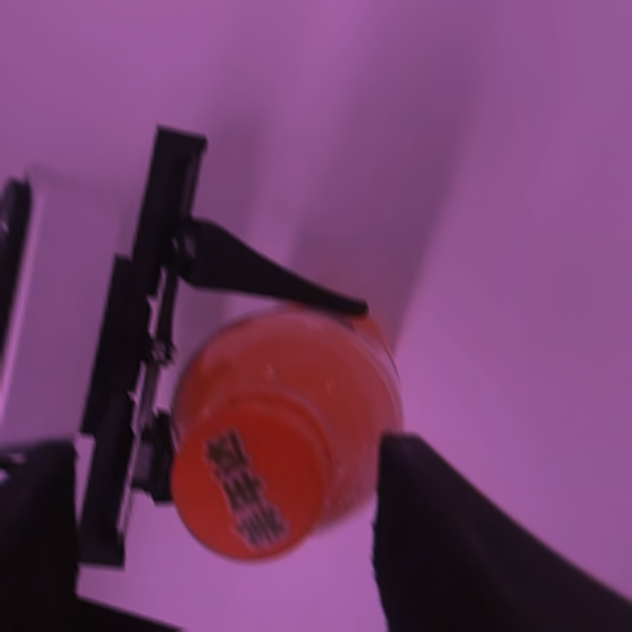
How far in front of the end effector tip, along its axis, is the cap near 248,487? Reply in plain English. Approx. 16 mm.
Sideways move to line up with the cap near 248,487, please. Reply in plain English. Should be 4 mm right.
